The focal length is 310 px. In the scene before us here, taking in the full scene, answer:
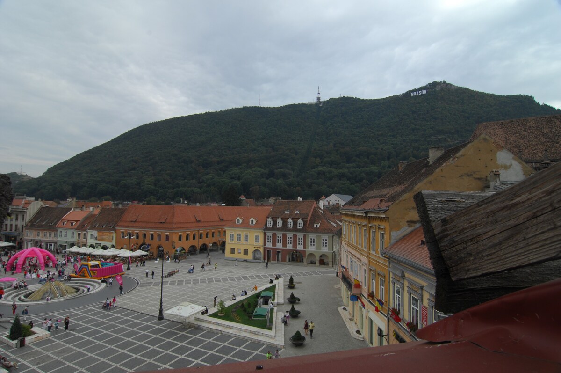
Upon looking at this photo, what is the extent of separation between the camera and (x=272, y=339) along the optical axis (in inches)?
813

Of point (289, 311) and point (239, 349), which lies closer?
point (239, 349)

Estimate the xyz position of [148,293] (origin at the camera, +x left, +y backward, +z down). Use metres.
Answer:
(13.82, -32.47, 11.19)

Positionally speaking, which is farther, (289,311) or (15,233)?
(15,233)

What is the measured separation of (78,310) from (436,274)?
3335 cm

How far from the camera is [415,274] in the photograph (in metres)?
12.4

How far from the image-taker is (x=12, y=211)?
208ft

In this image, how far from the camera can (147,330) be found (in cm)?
2264

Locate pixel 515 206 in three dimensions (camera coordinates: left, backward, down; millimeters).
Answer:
(-1064, -1397, 91)

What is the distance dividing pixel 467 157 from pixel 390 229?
17.4ft

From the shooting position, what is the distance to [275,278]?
3819 centimetres

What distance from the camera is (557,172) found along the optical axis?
1.28m

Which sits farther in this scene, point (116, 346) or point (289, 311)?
point (289, 311)

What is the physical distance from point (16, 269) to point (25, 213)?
29509mm

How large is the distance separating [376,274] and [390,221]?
3878mm

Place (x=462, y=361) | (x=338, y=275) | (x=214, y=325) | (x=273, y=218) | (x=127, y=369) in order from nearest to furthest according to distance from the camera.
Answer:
1. (x=462, y=361)
2. (x=127, y=369)
3. (x=214, y=325)
4. (x=338, y=275)
5. (x=273, y=218)

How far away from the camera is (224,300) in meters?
29.3

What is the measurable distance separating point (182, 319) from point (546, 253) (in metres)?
26.7

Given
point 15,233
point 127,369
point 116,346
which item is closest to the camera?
point 127,369

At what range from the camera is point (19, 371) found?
1681cm

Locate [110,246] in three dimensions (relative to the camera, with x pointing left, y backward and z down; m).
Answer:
(31.44, -57.22, 11.16)

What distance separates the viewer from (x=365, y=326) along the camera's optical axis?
2031 centimetres

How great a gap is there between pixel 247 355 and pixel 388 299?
8.89m
